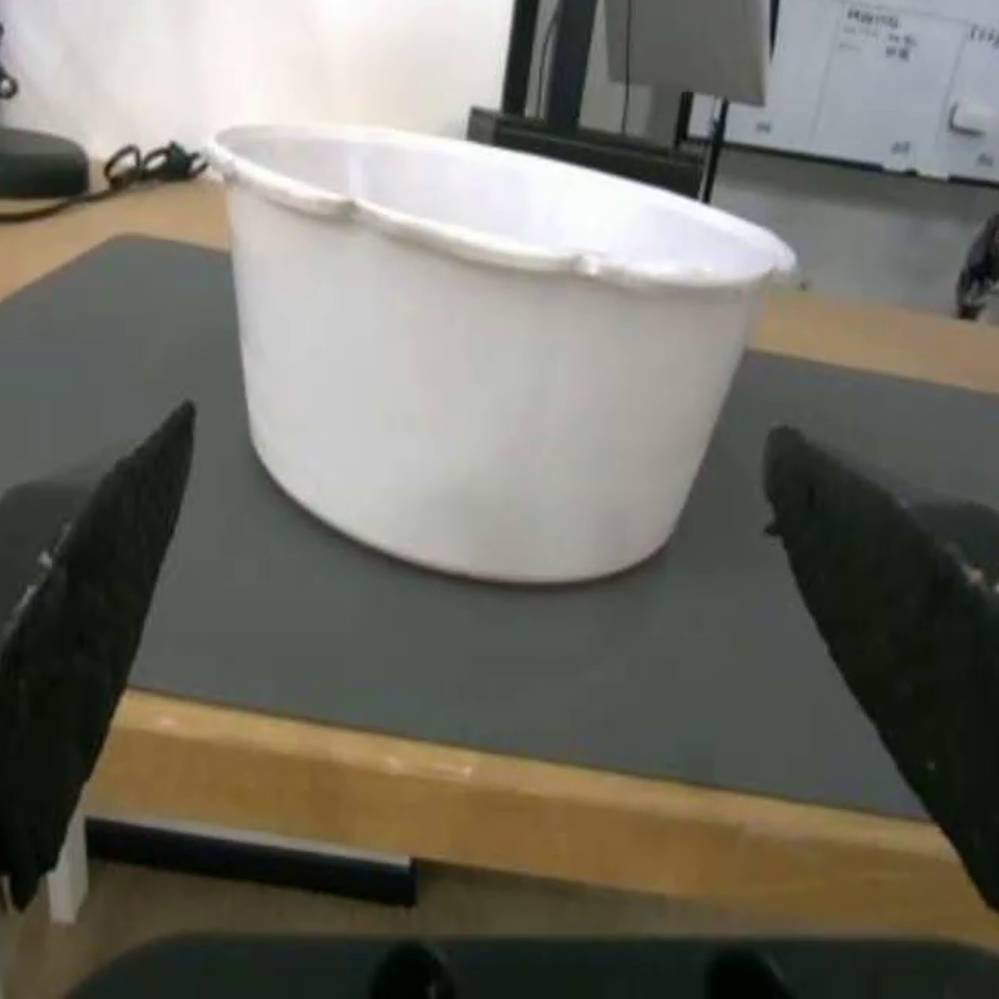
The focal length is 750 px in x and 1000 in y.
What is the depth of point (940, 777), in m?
0.085
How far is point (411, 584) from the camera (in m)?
0.267
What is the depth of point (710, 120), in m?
2.620
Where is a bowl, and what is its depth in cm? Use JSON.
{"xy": [497, 354], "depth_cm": 22.9}
